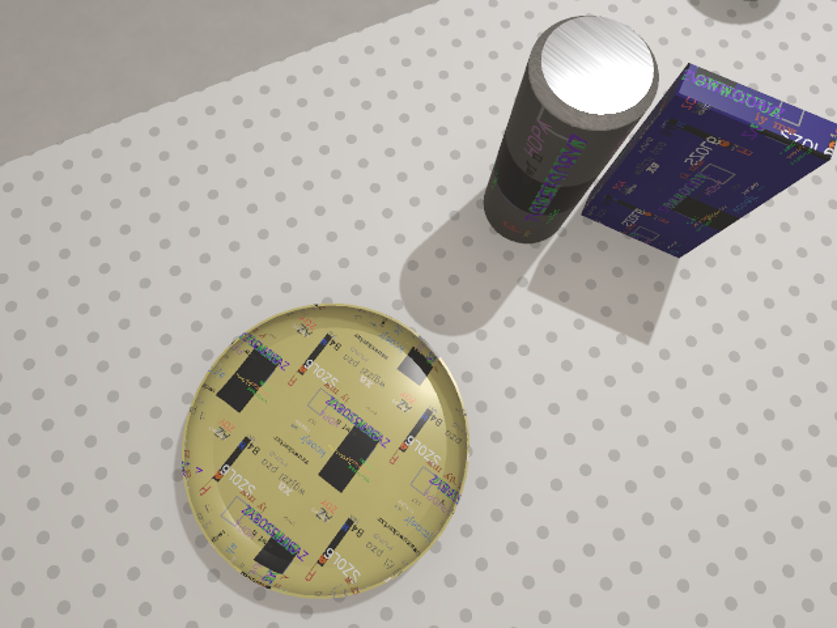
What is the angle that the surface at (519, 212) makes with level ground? about 90°
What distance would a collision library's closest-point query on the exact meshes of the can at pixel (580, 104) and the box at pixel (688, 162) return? about 1.0 centimetres
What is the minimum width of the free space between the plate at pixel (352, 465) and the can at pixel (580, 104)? about 8.4 centimetres
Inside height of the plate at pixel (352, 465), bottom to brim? about 1.4 centimetres
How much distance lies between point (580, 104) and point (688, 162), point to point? about 8.2 centimetres
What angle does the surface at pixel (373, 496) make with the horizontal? about 0°
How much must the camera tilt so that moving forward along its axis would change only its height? about 13°
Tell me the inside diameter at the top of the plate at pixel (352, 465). about 15.2 centimetres
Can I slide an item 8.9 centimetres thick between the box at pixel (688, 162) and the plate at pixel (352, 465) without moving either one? yes
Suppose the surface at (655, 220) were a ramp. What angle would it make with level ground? about 90°
